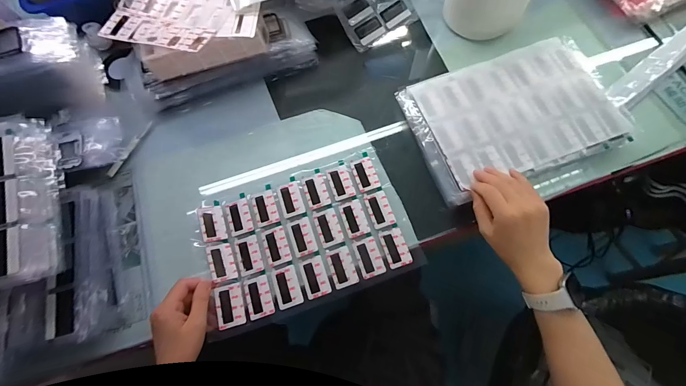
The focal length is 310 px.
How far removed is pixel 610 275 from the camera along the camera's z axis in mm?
1140

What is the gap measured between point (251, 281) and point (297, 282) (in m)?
0.066

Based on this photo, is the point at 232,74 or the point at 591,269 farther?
the point at 591,269

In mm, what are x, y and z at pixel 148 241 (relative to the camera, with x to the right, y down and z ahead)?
(-298, 74, 473)

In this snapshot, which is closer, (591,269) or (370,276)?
(370,276)

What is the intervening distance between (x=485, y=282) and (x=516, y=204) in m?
0.492

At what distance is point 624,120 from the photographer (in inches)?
18.57

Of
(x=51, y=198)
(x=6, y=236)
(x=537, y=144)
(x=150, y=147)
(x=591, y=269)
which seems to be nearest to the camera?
(x=6, y=236)

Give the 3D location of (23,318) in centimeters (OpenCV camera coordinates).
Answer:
(-37.9, 14.9, 36.7)

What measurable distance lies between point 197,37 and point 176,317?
38.5 cm

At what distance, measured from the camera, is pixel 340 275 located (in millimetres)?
442

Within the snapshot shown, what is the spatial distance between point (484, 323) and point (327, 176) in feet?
1.954

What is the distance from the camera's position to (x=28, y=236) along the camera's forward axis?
364mm

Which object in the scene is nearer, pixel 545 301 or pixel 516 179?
pixel 545 301

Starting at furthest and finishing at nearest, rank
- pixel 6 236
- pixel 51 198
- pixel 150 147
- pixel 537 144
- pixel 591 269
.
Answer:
pixel 591 269 > pixel 150 147 > pixel 537 144 > pixel 51 198 > pixel 6 236

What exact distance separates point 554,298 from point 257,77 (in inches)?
21.82

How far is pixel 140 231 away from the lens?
0.477 metres

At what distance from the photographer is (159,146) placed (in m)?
0.530

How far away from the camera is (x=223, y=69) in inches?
20.59

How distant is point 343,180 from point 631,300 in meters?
0.632

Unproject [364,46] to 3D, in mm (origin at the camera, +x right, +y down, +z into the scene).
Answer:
(39, -269, 569)

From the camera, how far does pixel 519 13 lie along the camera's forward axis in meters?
0.540

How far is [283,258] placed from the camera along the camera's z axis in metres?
0.451
